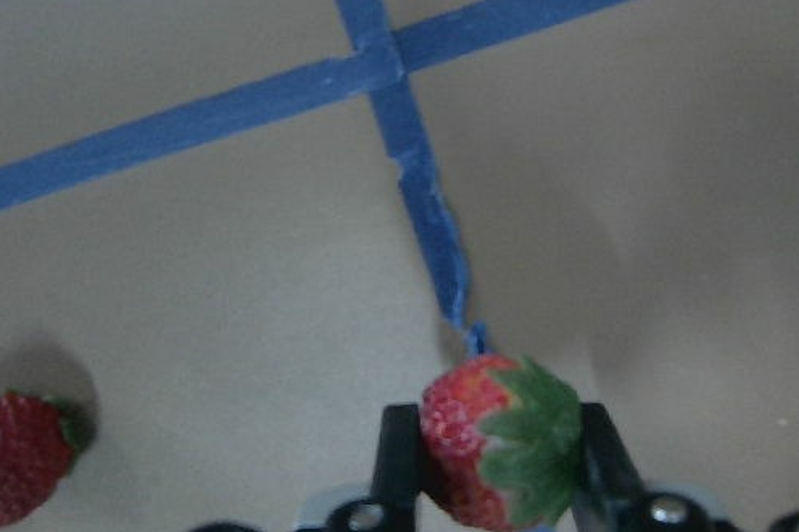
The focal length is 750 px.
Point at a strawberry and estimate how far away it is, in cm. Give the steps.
Location: (501, 424)
Edge pixels: (500, 357), (500, 531)
Size in the image = 531 - 357 = 174 px
Actual size ~ 3.0 cm
Depth = focal length * actual size / size in the image = 750 * 3.0 / 174 = 12.9 cm
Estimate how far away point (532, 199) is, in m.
0.167
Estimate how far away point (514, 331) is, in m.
0.173
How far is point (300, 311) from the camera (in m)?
0.178
